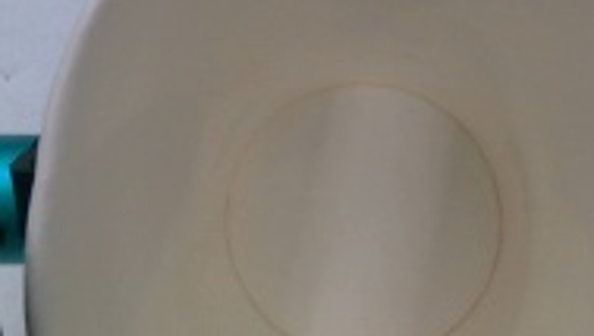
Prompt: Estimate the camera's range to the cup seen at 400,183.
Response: That's 11.9 cm.

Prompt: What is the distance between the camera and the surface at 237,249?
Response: Its depth is about 11.7 cm.

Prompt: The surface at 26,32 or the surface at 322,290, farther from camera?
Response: The surface at 26,32, I'd say.

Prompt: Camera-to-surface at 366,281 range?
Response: It's roughly 11.8 cm from the lens.

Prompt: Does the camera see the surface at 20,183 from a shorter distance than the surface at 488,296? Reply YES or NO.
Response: YES

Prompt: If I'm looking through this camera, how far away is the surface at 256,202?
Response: Somewhere near 11.8 cm.

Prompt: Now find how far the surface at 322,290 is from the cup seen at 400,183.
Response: Just about 2.2 cm.

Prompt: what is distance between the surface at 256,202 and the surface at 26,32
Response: It's about 13.8 cm.

